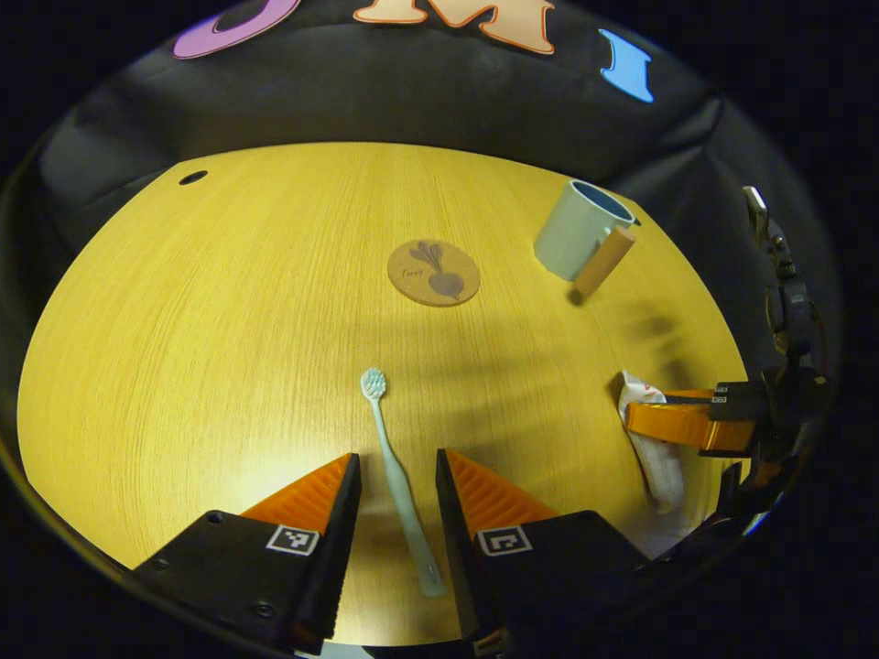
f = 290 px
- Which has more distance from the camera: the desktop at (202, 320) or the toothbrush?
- the desktop
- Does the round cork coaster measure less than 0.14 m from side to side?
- yes
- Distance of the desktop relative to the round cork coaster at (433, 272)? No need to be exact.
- approx. 0.20 m
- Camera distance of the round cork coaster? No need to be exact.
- approx. 0.25 m
